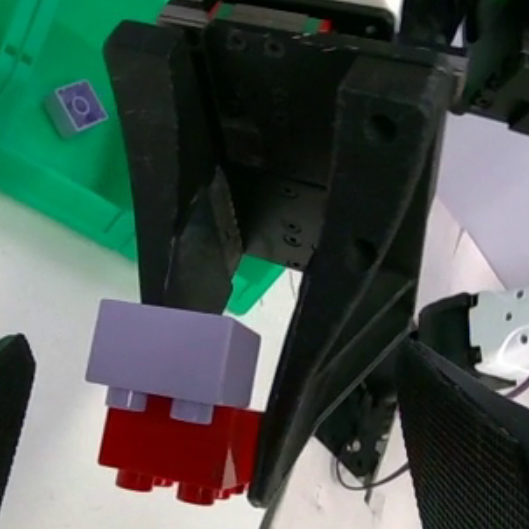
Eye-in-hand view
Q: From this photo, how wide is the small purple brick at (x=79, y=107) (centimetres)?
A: I'd estimate 3.9 cm.
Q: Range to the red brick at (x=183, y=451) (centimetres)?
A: The depth is 16.1 cm.
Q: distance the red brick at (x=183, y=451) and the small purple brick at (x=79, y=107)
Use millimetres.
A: I get 372 mm.
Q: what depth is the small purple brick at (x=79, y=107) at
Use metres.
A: About 0.484 m from the camera.
